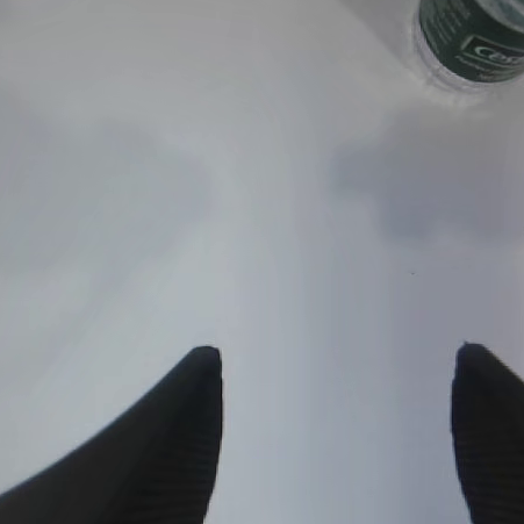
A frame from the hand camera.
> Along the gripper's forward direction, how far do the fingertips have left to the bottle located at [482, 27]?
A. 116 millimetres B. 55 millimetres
A. 116 millimetres
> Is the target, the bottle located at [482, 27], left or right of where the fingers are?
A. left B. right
B. right
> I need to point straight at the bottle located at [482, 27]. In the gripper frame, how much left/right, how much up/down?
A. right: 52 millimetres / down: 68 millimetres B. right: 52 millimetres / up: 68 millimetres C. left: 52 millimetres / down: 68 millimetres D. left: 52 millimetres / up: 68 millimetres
B. right: 52 millimetres / up: 68 millimetres
